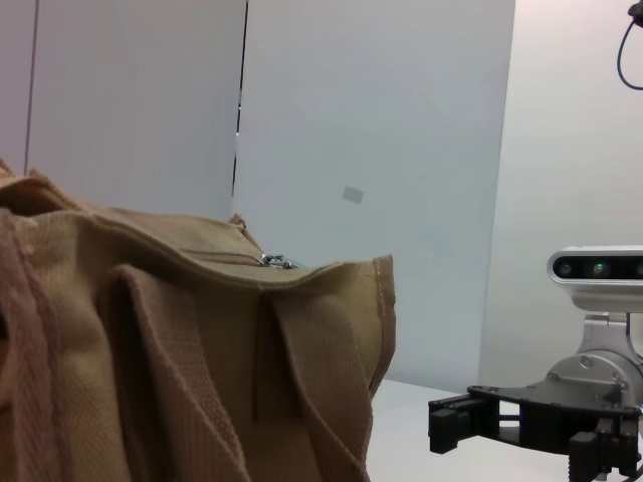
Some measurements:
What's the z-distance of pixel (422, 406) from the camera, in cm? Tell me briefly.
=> 76.0cm from the camera.
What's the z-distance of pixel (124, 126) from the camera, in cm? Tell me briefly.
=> 72.0cm from the camera.
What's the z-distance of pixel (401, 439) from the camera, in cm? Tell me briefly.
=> 64.1cm from the camera.
